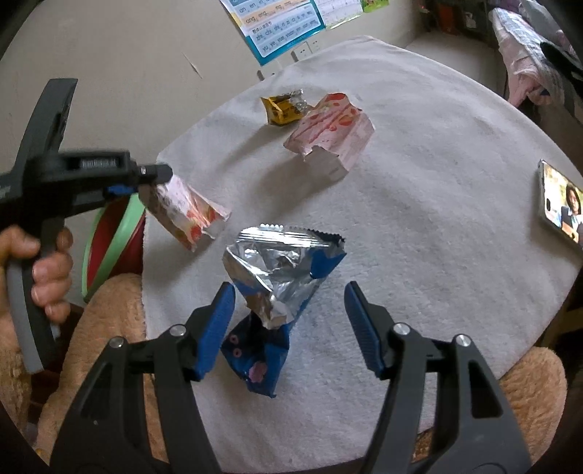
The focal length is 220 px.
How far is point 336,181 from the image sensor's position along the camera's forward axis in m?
0.196

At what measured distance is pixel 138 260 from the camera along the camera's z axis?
0.917 feet

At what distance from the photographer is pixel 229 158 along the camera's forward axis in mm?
279

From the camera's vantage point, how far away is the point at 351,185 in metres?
0.188

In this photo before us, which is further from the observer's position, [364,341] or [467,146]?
[467,146]

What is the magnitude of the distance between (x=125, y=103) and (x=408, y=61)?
0.625 m

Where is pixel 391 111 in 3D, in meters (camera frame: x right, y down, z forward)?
(0.115, -0.134, 0.210)

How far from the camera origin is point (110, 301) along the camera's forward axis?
0.192 meters

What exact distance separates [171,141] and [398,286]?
639 mm

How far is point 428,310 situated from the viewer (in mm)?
121

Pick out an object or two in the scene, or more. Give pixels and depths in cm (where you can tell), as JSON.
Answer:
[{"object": "yellow wrapper", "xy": [282, 108], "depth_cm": 24.4}, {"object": "phone", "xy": [559, 204]}, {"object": "white towel", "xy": [418, 218], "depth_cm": 15.1}, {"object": "poster", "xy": [280, 28]}]

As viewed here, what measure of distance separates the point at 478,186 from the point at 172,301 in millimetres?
312

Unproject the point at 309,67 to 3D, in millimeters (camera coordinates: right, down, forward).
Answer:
(35, -299, 334)

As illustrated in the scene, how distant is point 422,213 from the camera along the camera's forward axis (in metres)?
0.151

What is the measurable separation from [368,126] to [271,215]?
0.420ft

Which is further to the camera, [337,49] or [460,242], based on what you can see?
[337,49]

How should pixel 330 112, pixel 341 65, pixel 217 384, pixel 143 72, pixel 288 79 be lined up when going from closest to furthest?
pixel 217 384 → pixel 330 112 → pixel 341 65 → pixel 288 79 → pixel 143 72

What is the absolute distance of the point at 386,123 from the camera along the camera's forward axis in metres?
0.205
